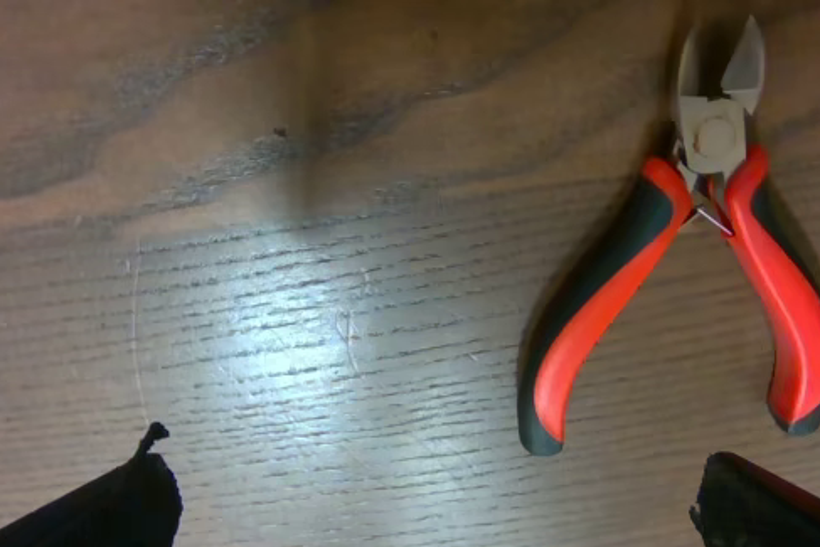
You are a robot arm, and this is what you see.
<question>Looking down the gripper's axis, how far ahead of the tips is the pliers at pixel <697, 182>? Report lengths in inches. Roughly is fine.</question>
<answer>2 inches</answer>
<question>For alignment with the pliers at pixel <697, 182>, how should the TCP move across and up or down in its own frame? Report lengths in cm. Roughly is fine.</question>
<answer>right by 6 centimetres, then up by 5 centimetres</answer>
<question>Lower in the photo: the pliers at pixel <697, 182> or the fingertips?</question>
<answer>the fingertips</answer>
